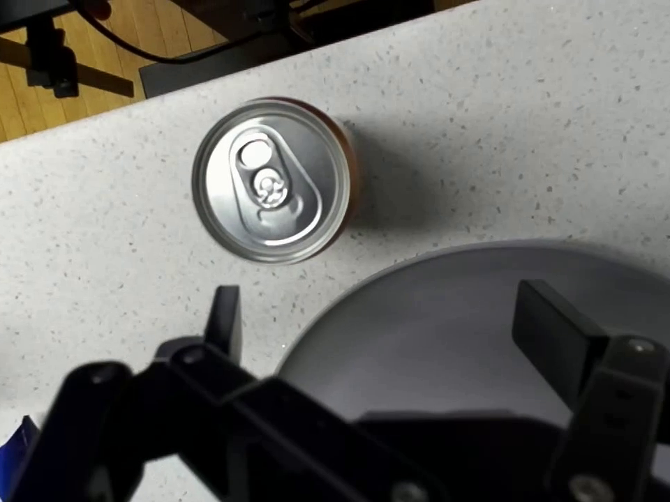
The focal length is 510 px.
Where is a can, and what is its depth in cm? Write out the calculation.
Position in the image: (276, 164)
Endpoints: (192, 180), (358, 180)
Apparent size = 358 - 192 = 166 px
Real size ≈ 5.6 cm
Depth = focal length · real size / apparent size = 510 · 5.6 / 166 = 17.2 cm
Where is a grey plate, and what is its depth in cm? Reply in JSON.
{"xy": [406, 349], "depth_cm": 27.0}
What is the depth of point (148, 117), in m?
0.278
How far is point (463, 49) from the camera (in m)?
0.241
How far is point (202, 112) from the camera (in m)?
0.272
